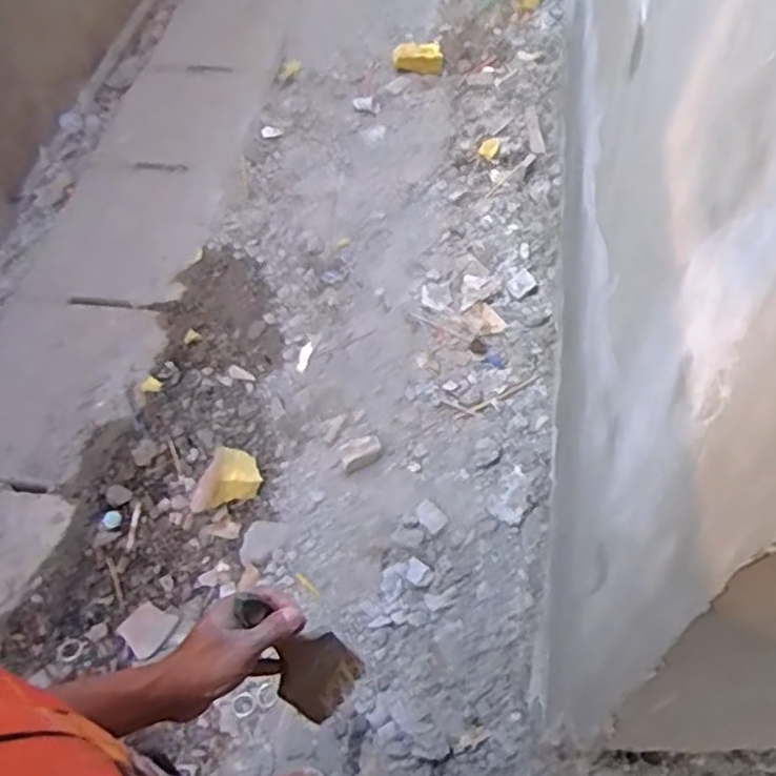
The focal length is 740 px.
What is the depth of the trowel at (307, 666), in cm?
66.3
